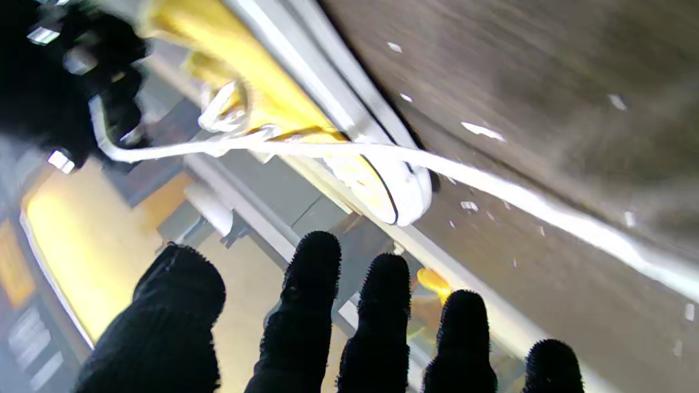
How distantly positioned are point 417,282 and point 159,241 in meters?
0.474

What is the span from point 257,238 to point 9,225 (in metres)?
0.585

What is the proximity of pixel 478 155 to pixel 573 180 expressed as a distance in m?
0.059

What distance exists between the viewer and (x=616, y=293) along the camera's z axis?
0.212 meters

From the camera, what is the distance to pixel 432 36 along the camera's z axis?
0.482 feet

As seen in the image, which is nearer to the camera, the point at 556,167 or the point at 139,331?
the point at 139,331

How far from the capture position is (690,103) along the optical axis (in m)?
0.086

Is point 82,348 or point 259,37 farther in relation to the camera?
point 82,348

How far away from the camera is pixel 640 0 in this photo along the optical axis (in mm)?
78

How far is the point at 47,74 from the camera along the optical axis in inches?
9.14

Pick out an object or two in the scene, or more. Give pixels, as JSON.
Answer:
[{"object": "lace", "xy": [521, 201]}]

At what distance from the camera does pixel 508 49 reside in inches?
4.73

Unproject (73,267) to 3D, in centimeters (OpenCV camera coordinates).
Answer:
(-53.1, 13.7, 71.9)

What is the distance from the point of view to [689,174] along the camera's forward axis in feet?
0.336

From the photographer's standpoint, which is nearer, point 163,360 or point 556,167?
point 163,360

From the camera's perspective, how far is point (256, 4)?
181 millimetres

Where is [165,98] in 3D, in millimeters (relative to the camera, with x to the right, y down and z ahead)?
(-390, -206, 823)

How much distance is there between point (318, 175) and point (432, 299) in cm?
28.1
